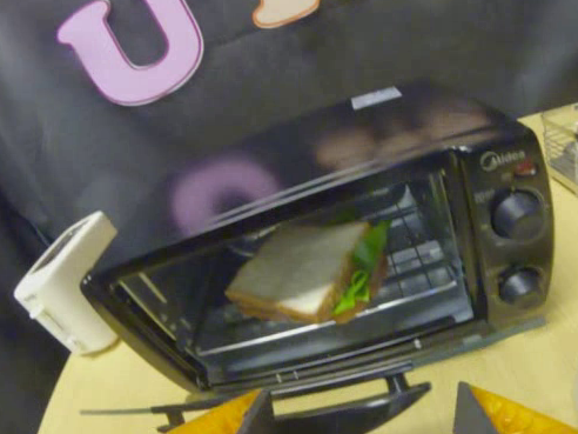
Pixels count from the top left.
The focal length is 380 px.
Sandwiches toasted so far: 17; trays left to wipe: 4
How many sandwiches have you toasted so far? 17 sandwiches
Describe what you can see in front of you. A black Midea toaster oven sits on a light-coloured table with a sandwich inside it. A white appliance stands to its left, and part of a wire rack or basket shows at the right edge. Behind them is a dark backdrop with colourful letters, and orange-and-grey gripper fingertips show at the bottom.
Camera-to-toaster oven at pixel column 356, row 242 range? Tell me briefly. 30.4 centimeters, roughly.
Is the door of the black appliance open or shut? It is open.
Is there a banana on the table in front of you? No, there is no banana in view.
